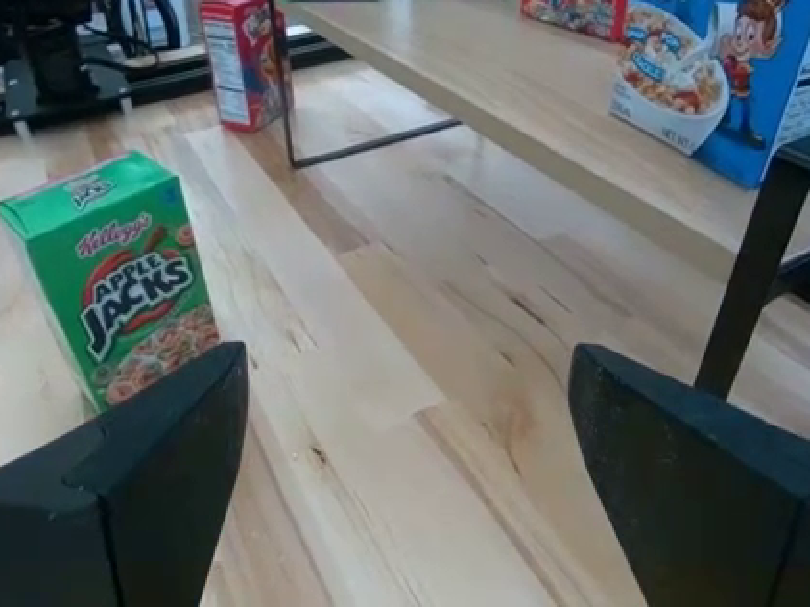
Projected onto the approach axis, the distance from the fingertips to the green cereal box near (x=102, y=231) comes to 0.163 m.
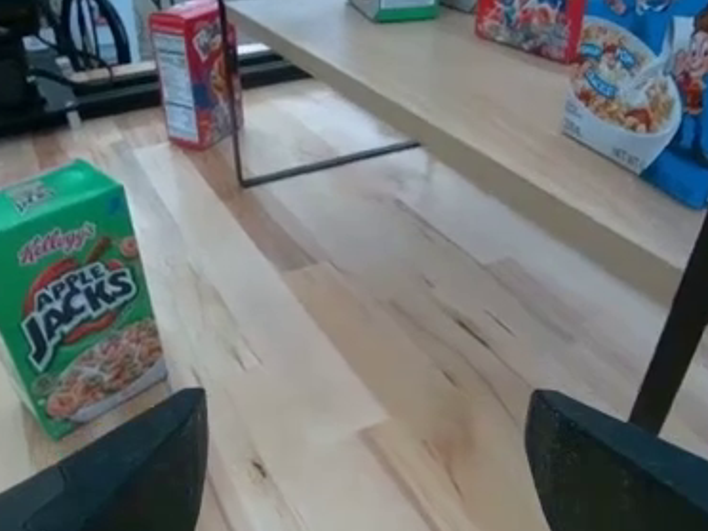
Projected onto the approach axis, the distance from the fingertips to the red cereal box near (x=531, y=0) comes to 0.257 m.
